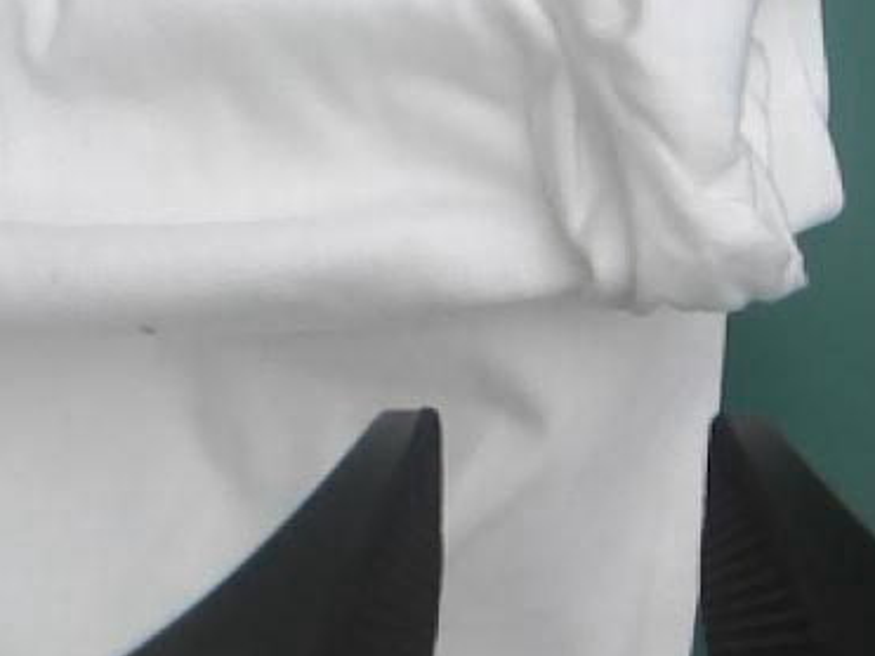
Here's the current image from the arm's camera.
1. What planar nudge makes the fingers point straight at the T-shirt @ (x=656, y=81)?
12 millimeters right, 31 millimeters up
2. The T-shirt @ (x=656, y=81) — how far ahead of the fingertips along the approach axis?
Roughly 51 millimeters
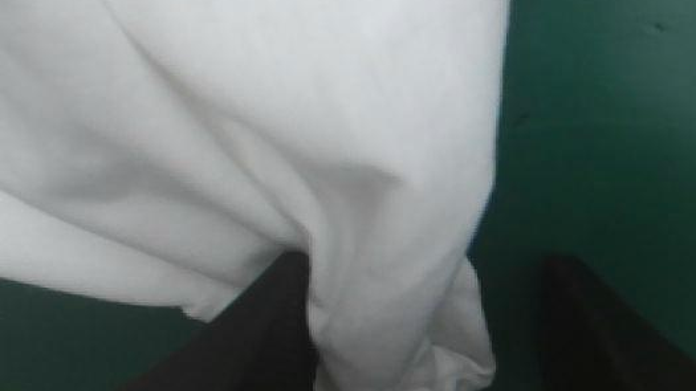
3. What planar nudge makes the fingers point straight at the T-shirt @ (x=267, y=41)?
24 millimeters left, 51 millimeters up
